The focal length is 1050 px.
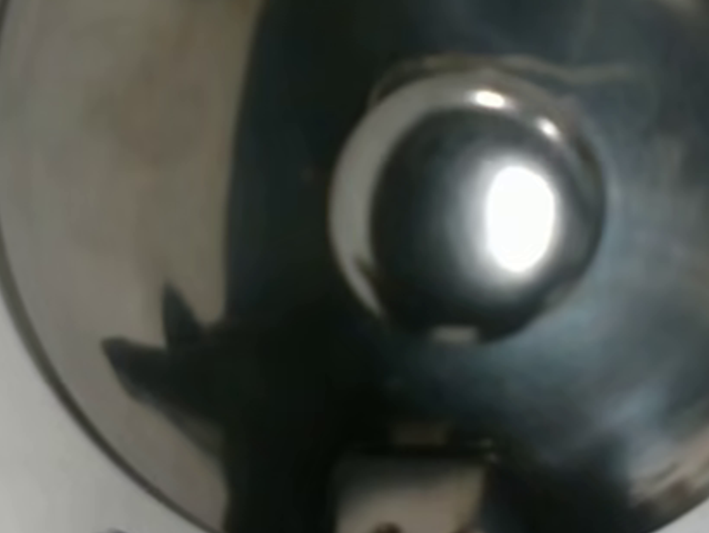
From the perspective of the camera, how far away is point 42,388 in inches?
10.61

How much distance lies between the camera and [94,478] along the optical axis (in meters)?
0.265

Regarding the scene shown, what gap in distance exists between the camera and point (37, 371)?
27.0cm

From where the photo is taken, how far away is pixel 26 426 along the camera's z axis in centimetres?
27.0

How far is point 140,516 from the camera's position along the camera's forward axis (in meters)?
0.263

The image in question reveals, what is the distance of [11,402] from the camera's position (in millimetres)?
271

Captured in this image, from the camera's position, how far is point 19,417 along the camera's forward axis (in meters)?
0.271
